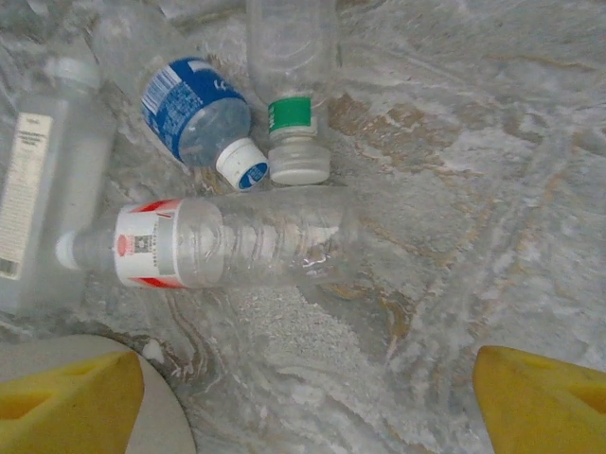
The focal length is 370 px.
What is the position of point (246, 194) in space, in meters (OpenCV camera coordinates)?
(-0.037, -0.021, 0.239)

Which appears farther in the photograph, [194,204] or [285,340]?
[285,340]

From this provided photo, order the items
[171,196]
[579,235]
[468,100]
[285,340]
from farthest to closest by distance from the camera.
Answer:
[171,196], [285,340], [468,100], [579,235]

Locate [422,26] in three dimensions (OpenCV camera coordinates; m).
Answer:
(0.083, -0.141, 0.258)

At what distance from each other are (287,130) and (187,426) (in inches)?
9.39

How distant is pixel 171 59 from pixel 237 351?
214mm

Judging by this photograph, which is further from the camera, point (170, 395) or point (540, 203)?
point (170, 395)

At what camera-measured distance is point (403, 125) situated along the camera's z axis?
0.257 meters

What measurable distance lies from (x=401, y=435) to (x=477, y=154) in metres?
0.193

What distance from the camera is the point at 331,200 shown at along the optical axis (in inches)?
9.09

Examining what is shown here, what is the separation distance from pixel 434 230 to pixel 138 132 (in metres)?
0.257

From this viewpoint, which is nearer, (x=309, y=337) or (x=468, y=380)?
(x=468, y=380)

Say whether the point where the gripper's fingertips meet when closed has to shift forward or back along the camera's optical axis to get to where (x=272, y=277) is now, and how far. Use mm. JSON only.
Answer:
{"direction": "forward", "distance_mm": 140}

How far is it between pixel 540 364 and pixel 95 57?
39.9 cm

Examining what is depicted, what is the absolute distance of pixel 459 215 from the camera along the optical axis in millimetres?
243

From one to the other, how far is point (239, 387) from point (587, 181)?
0.898 feet

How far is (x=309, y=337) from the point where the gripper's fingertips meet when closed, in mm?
178

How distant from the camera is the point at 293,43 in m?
0.230

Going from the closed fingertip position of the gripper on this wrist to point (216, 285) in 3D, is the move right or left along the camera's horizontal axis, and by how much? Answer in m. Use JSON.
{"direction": "left", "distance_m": 0.059}

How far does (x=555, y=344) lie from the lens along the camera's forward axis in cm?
22.3

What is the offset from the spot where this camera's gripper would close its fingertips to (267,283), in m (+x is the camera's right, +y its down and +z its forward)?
(-0.025, 0.001, 0.145)

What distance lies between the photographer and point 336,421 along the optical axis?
257mm

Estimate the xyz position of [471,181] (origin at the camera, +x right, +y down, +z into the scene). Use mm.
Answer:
(110, -31, 242)

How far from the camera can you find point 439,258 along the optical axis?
24.5cm

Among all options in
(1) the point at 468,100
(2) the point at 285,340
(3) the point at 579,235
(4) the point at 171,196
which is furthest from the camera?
(4) the point at 171,196

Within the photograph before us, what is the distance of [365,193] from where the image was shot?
0.859ft

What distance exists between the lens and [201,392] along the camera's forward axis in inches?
11.32
